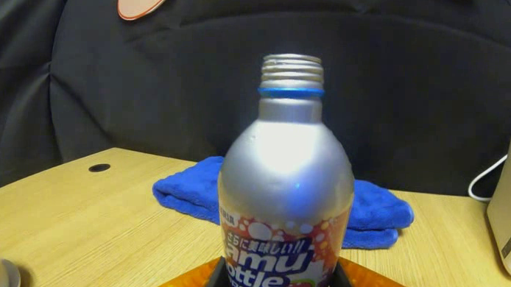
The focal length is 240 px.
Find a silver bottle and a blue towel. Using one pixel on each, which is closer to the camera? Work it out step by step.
Silver bottle: at (286, 177), depth ≈ 8.2 cm
Blue towel: at (185, 190), depth ≈ 29.5 cm
Compare the depths: 8.2 < 29.5
Answer: silver bottle
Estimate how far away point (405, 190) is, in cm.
38.0
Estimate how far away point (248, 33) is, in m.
0.32
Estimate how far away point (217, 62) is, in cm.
35.8
